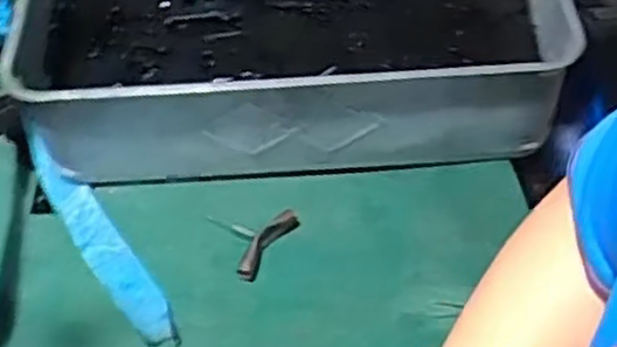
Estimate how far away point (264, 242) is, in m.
0.778
